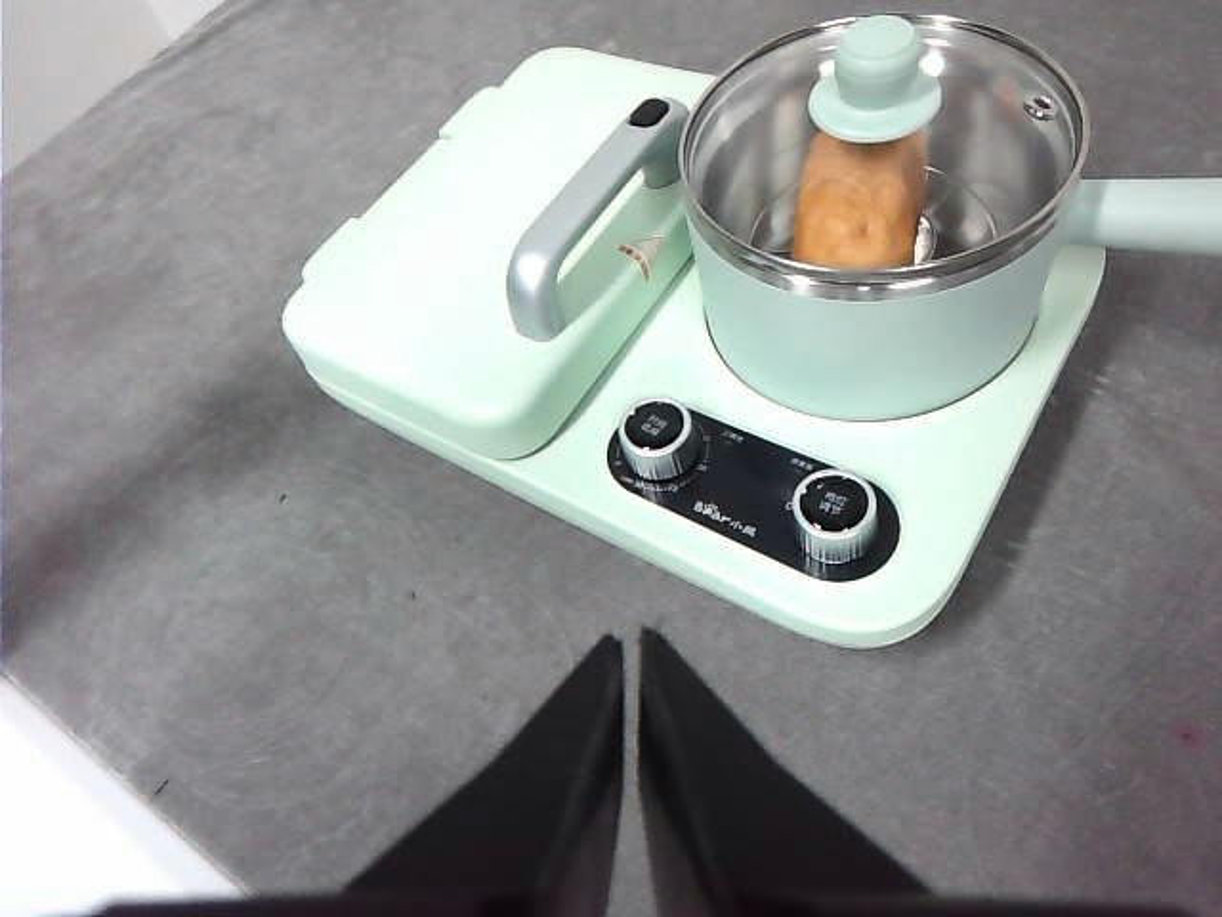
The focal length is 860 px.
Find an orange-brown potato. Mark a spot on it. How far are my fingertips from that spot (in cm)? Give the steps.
Where the fingertips would meet: pixel (633, 662), depth: about 12.3 cm
Orange-brown potato: pixel (863, 190), depth: about 34.2 cm
Ahead = object depth - fingertip depth = 34.2 - 12.3 = 21.9 cm
Right of the fingertips: about 9.3 cm
Down from the fingertips: about -13.5 cm
Straight-line distance = sqrt(ahead^2 + right^2 + down^2) = sqrt(21.9^2 + 9.3^2 + (-13.5)^2) = 27.4 cm
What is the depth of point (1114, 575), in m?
0.38
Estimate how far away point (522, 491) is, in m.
0.42
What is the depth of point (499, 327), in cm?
41.2
